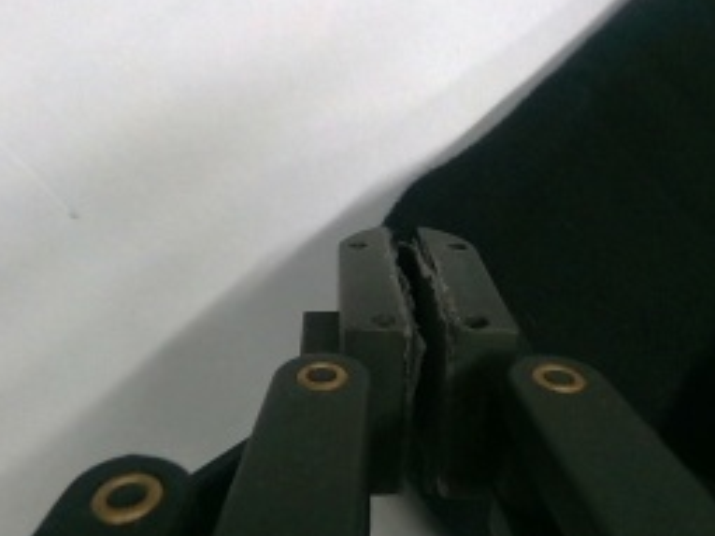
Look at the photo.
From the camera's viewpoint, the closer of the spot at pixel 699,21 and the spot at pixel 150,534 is the spot at pixel 150,534.
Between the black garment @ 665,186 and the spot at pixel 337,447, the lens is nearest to the spot at pixel 337,447.
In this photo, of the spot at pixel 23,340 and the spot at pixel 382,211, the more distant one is the spot at pixel 382,211.
